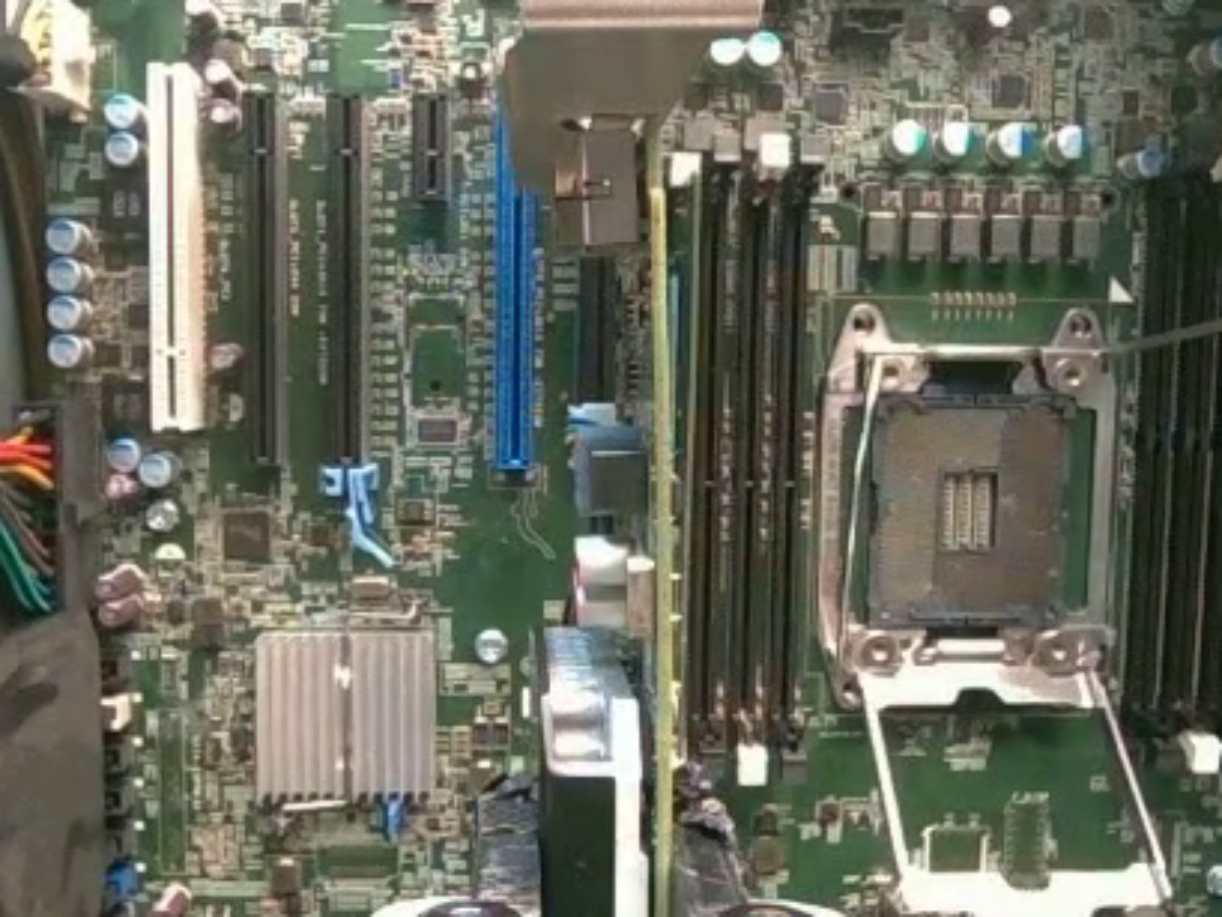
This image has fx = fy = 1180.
Operator: Looking at the picture, what's the actual width of the open processor socket at [969, 506]?
[A] 0.077 m [B] 0.111 m
Robot: [A] 0.077 m
Operator: Width of the small heat sink at [348, 712] please.
[A] 0.010 m [B] 0.022 m [C] 0.045 m
Robot: [C] 0.045 m
Operator: what depth is the open processor socket at [969, 506] at
[A] 0.180 m [B] 0.299 m
Robot: [B] 0.299 m
Operator: What's the depth of the small heat sink at [348, 712] in this frame?
[A] 0.175 m [B] 0.296 m
Robot: [B] 0.296 m
Operator: Can you tell how far the motherboard at [336, 548] is from the camera?
[A] 0.451 m [B] 0.194 m [C] 0.296 m
Robot: [C] 0.296 m
Operator: dist the open processor socket at [969, 506] to the small heat sink at [348, 712]?
[A] 0.311 m [B] 0.166 m
Robot: [B] 0.166 m
